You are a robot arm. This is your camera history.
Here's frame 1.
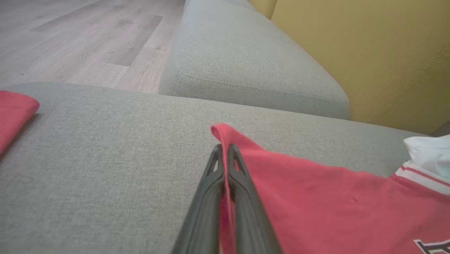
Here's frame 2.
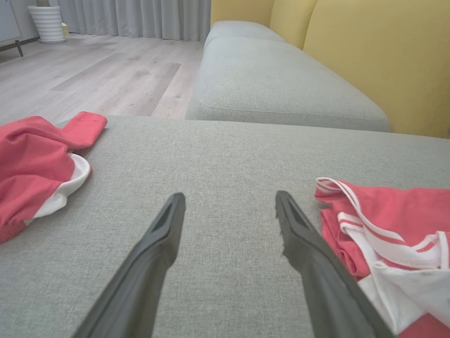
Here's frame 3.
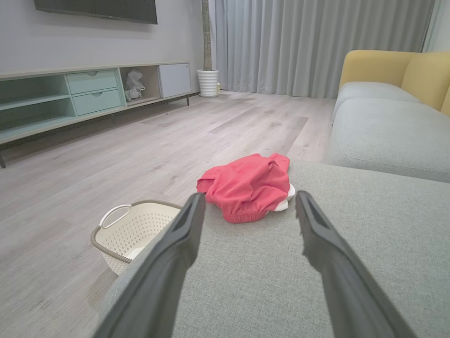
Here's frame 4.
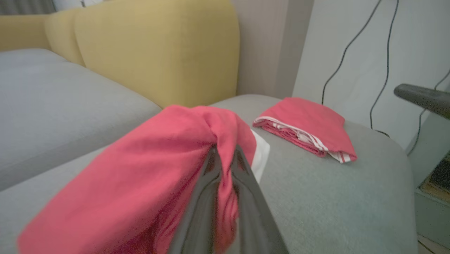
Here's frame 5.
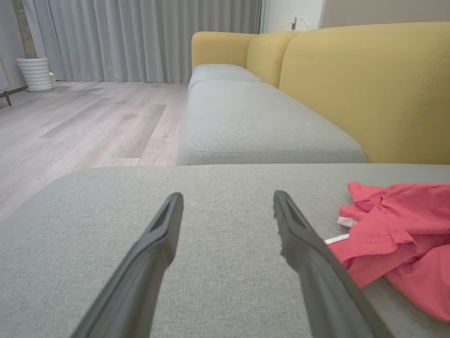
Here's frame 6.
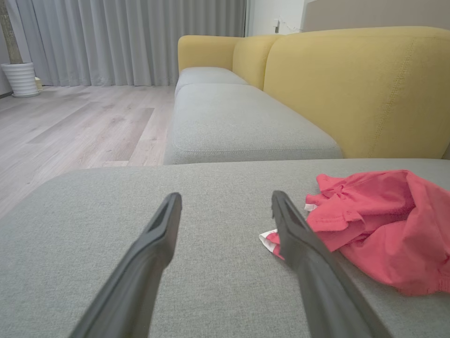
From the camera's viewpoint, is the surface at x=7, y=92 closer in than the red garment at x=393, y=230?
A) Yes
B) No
B)
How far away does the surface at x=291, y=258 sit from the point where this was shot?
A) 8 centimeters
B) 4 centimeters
A)
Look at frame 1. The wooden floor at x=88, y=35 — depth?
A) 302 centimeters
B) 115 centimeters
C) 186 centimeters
B)
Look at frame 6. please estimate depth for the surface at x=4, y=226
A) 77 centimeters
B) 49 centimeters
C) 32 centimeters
C)
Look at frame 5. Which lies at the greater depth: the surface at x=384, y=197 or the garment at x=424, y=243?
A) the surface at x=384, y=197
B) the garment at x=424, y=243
A)
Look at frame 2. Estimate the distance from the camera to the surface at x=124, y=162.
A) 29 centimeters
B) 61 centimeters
A)
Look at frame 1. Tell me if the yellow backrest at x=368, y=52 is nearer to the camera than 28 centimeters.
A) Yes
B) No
B)
